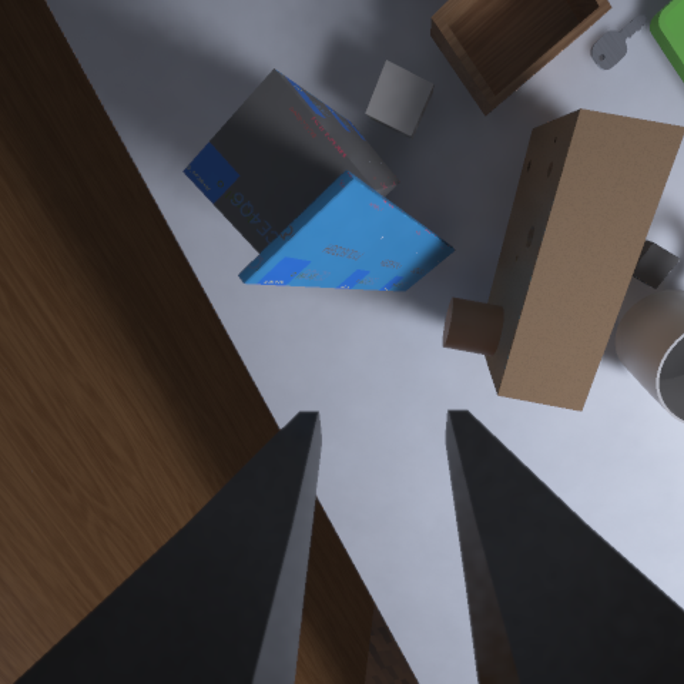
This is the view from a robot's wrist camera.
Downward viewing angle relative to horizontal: 67 degrees
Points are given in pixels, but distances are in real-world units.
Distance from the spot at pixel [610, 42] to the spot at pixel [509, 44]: 70 millimeters
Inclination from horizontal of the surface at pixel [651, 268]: 0 degrees
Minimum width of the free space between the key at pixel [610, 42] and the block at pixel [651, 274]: 126 millimeters
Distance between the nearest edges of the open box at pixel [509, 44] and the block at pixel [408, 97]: 20 millimeters
